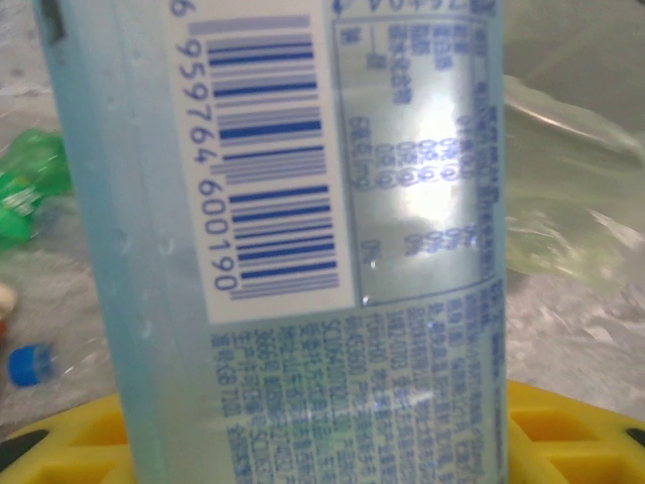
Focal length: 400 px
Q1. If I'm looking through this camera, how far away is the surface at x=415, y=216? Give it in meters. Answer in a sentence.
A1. The surface at x=415, y=216 appears at a camera distance of 0.046 meters.

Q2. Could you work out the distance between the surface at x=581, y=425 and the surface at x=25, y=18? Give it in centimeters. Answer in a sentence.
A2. A straight line from the surface at x=581, y=425 to the surface at x=25, y=18 would be 59.9 centimeters long.

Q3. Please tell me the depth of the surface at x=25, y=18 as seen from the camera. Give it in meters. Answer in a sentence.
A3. Looking through the camera, the surface at x=25, y=18 is about 0.436 meters away.

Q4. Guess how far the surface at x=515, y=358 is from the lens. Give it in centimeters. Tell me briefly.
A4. The surface at x=515, y=358 sits 42.3 centimeters from the camera.

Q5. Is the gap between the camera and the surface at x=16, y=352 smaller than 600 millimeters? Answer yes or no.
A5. Yes.

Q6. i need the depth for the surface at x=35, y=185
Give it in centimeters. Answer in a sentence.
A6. The surface at x=35, y=185 has a depth from the camera of 35.6 centimeters.

